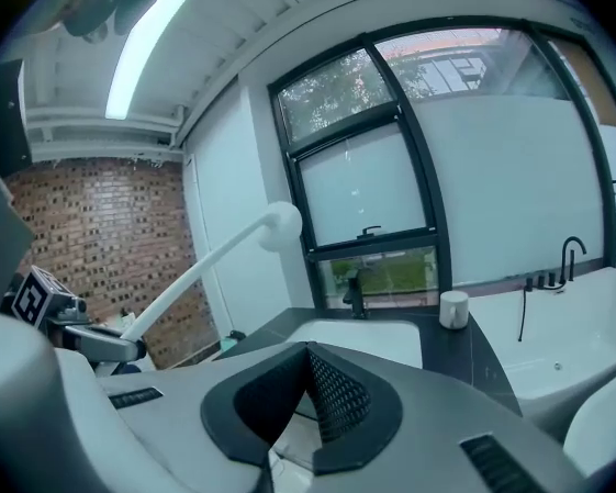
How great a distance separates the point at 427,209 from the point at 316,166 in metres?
1.178

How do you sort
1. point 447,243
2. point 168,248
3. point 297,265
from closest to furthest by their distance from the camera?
point 447,243 < point 297,265 < point 168,248

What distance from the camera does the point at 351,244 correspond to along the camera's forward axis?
1.510 m

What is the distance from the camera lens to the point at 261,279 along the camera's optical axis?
182.2cm

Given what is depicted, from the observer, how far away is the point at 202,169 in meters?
2.295

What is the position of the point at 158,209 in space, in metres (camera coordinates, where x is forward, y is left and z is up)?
(2.318, 2.604, 0.697)

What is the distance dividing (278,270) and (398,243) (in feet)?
3.749

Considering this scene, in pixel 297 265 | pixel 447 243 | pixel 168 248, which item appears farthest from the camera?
pixel 168 248

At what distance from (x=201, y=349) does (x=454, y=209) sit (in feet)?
13.497

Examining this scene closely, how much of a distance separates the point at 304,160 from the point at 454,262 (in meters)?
1.848

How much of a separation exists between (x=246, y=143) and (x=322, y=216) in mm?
1220

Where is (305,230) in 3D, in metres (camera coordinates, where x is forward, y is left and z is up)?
(1.753, 0.024, 0.175)

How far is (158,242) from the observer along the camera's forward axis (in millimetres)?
2258

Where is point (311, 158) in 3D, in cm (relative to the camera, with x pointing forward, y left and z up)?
(174.7, -3.7, 97.6)

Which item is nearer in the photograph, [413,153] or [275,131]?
[413,153]

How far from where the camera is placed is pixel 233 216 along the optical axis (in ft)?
6.435

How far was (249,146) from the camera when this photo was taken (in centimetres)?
162.6

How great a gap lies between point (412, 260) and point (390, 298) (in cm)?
41.8

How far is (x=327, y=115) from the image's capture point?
1650mm

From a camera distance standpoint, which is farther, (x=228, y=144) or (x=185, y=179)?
(x=185, y=179)

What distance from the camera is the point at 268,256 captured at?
1707 mm

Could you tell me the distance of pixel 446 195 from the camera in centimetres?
123.6

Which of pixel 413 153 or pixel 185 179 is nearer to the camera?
pixel 413 153
